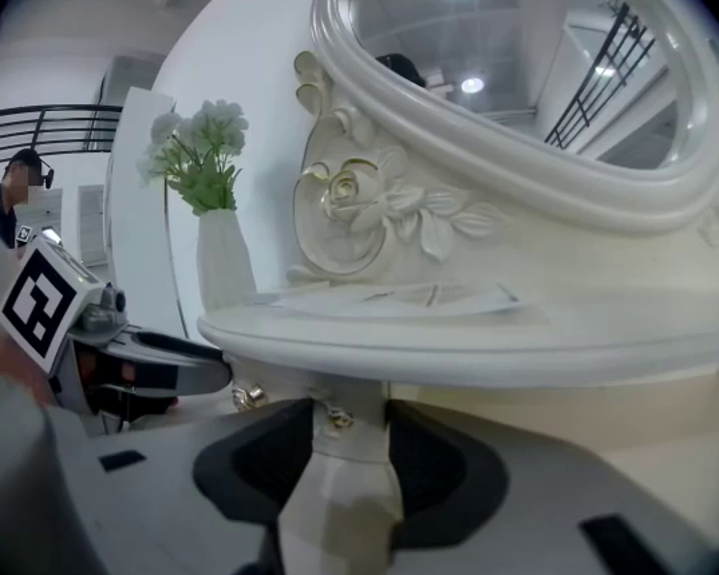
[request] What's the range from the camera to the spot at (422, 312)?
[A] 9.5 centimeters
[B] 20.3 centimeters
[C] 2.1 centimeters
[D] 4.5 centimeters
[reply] A
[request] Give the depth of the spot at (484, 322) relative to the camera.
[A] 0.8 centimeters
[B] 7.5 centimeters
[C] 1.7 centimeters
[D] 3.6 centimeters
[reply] B
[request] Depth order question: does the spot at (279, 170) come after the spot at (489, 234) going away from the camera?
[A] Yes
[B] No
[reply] A
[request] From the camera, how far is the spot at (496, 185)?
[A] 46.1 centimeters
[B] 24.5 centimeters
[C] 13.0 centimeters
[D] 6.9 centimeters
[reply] C
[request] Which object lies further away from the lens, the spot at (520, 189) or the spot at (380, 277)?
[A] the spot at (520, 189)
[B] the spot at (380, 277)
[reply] B
